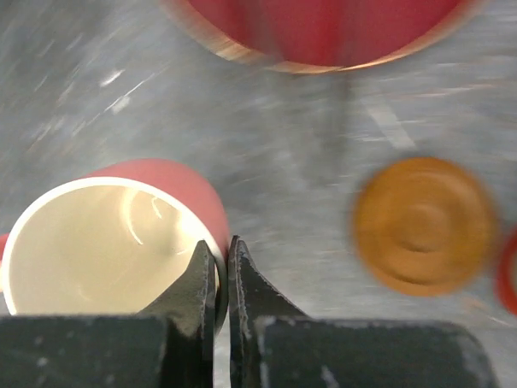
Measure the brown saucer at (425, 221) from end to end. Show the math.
Real size ≈ 11.0 cm
Opposite edges: (374, 176), (473, 275)
Apparent size = √((473 - 374)² + (275 - 176)²) = 140 px
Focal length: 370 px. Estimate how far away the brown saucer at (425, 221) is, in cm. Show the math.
Depth = focal length · real size / apparent size = 370 · 11.0 / 140 = 29.1 cm
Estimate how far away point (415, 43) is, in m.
0.289
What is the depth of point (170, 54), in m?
0.315
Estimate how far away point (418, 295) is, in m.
0.294
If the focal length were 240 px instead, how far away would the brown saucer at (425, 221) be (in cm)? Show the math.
Depth = focal length · real size / apparent size = 240 · 11.0 / 140 = 18.9 cm
